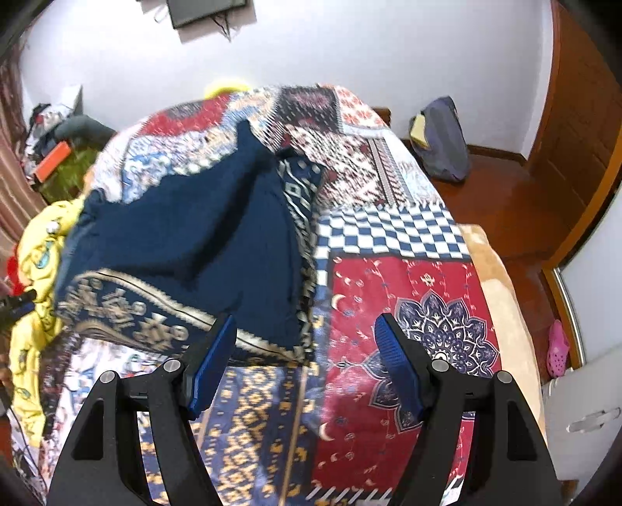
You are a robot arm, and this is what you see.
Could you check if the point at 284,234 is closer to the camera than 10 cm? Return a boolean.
false
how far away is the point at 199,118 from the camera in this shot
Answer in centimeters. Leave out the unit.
50.5
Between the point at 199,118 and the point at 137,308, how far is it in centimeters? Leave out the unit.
54.1
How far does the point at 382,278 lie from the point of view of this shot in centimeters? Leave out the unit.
21.5
